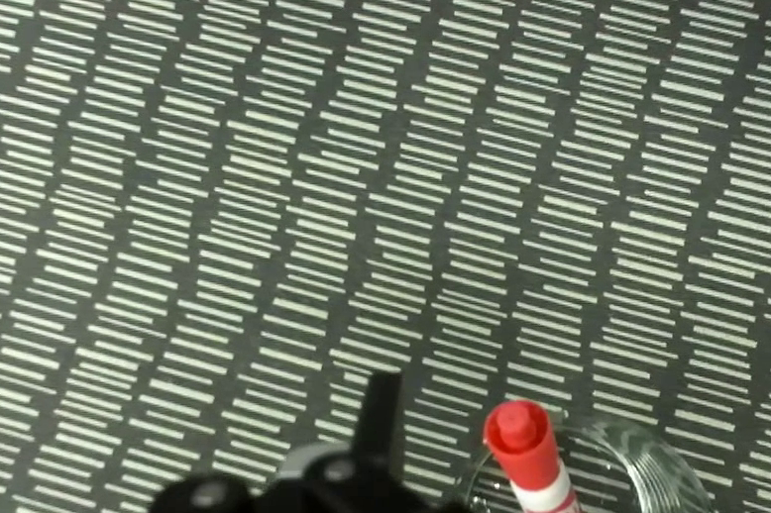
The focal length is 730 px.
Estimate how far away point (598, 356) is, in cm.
30.0
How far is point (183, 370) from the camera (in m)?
0.30
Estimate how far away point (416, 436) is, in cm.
29.7
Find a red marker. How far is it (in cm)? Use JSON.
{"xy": [516, 427], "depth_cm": 18.9}
